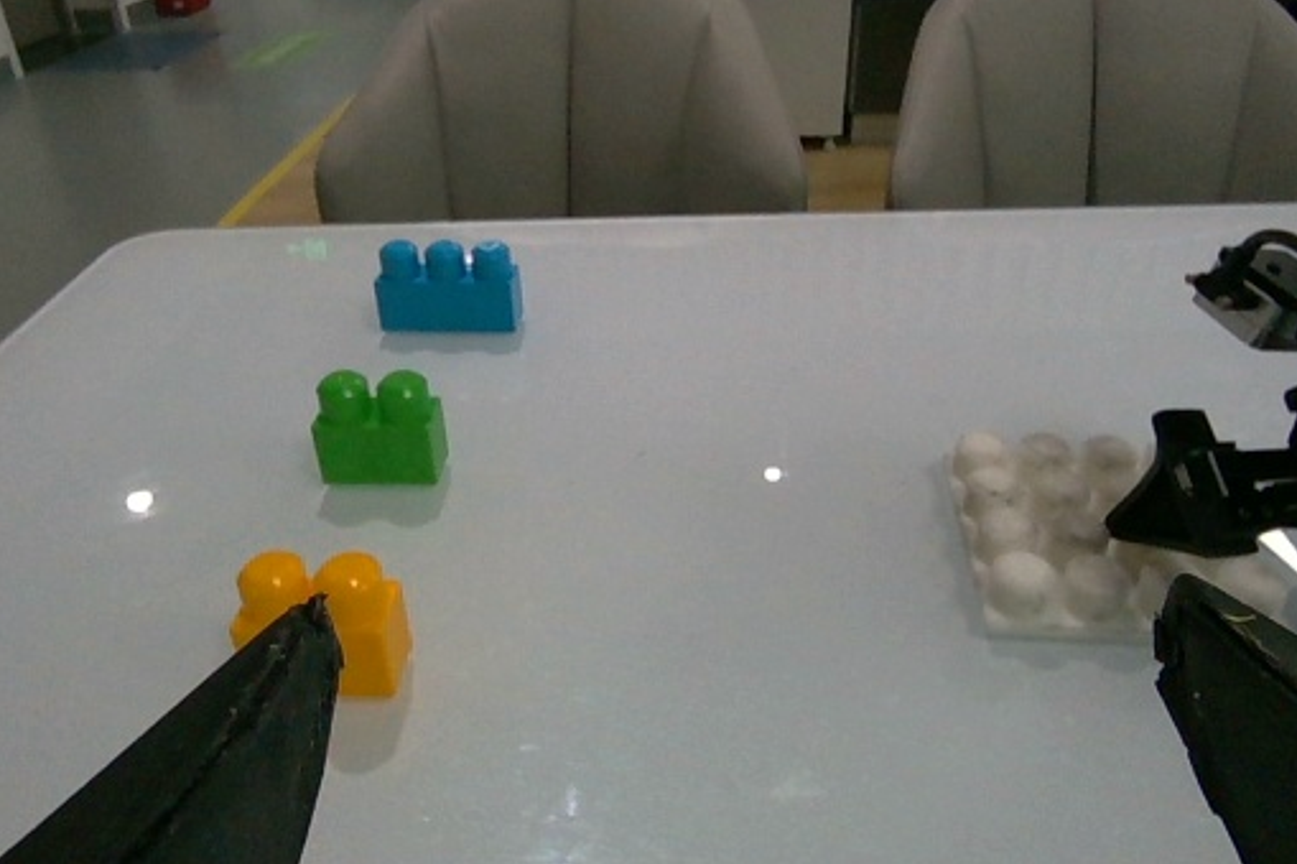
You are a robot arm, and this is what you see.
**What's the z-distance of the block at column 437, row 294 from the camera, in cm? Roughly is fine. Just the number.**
71

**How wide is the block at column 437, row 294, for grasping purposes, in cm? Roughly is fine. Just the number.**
6

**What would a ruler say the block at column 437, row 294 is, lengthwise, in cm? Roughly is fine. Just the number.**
10

